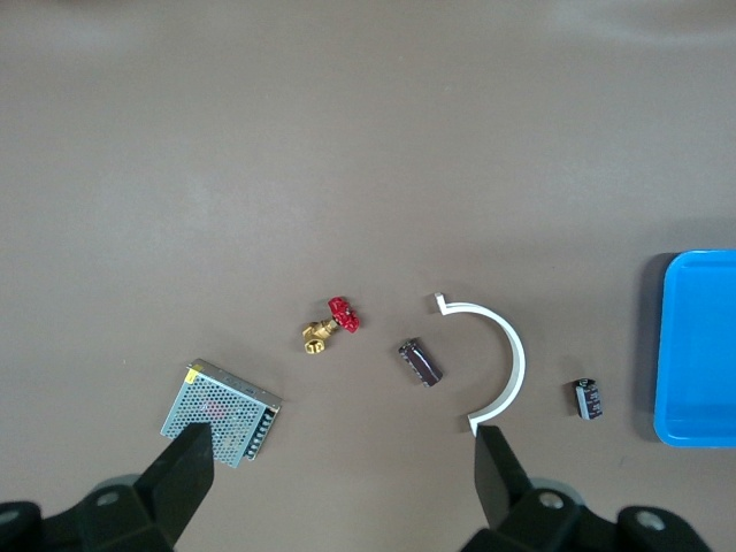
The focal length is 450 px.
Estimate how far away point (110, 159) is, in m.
0.57
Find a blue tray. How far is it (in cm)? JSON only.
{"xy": [697, 345], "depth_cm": 60.6}
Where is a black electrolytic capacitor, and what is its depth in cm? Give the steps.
Location: (588, 399)
Endpoints: (583, 378), (592, 418)
Size in the image = sqrt((592 - 583)**2 + (418 - 378)**2) = 41 px
Physical size ~ 5.4 cm
Depth = focal length * physical size / size in the image = 450 * 5.4 / 41 = 59.3 cm
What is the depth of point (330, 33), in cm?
55.6
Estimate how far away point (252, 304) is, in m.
0.59
